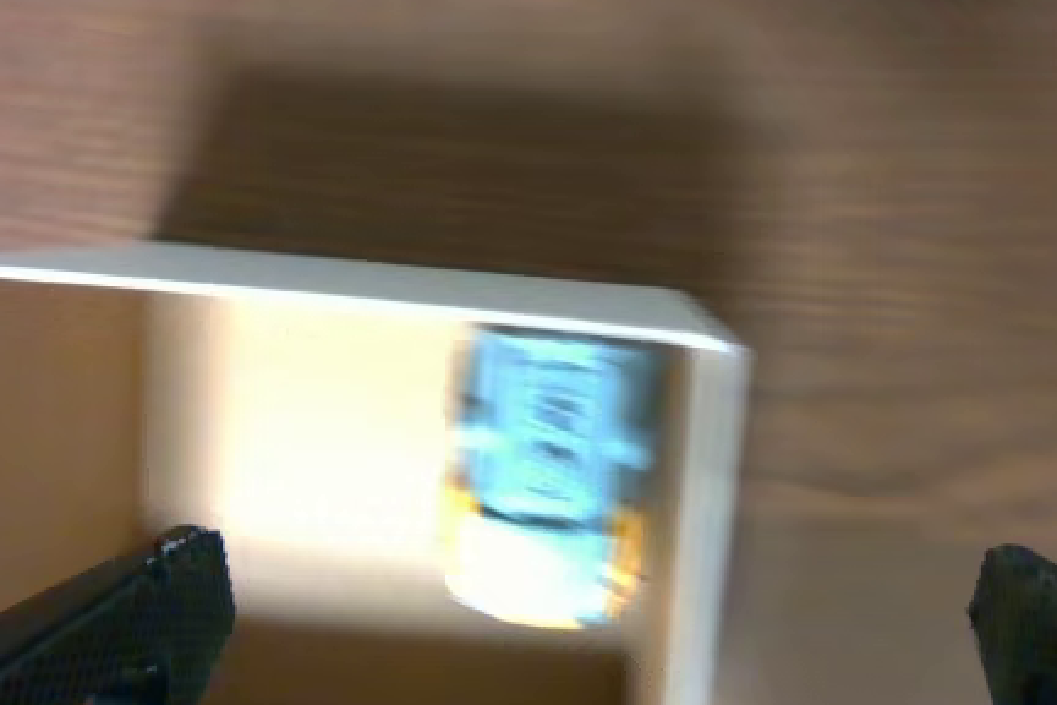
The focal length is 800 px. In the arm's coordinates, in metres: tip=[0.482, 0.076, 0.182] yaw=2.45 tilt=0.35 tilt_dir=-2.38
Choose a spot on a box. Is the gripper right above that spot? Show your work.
Box: at (148, 385)
Spot straight below the gripper: (578, 407)
Offset right in the image ≈ -0.151 m
Offset up in the image ≈ -0.007 m, ignoring height (the point only appears above the landing spot because of the viewpoint)
Image right, in the arm's axes = (cos(yaw), sin(yaw)) = (cos(2.45), sin(2.45)) = (-0.770, 0.638)
Image up, in the arm's axes = (-sin(yaw), cos(yaw)) = (-0.638, -0.770)
Move = offset right · image right + offset up · image up = -0.151 · (-0.770, 0.638) + (-0.007) · (-0.638, -0.770) = (0.121, -0.091) m
Target = tip + move = (0.482, 0.076) + (0.121, -0.091) = (0.603, -0.015) m
Distance to move = √(0.121² + (-0.091)²) = 0.151 m
Lined up (within 0.02 m)? 0.151 ≥ 0.02, so no
